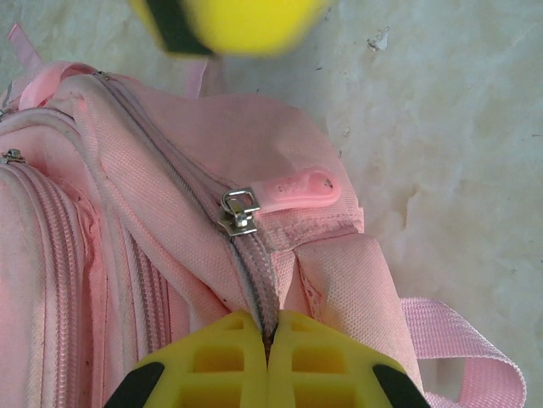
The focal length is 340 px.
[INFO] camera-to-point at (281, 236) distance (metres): 0.10
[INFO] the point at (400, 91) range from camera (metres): 0.21
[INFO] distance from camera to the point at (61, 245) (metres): 0.11
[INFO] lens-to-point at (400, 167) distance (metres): 0.21
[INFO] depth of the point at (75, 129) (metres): 0.13
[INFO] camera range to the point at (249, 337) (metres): 0.07
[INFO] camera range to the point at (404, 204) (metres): 0.20
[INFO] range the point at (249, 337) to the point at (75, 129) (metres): 0.10
